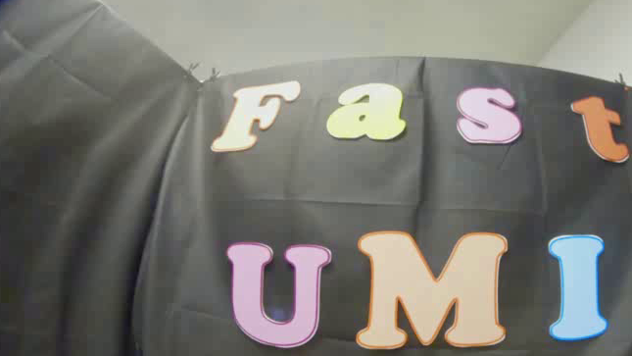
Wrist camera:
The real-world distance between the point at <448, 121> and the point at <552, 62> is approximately 159.9 centimeters.
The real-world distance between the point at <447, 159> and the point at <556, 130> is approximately 34.5 centimeters.
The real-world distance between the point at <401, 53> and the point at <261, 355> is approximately 222.6 centimeters.
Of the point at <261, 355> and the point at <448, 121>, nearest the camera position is the point at <261, 355>.
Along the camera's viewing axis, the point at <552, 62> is 161.1 centimeters out.
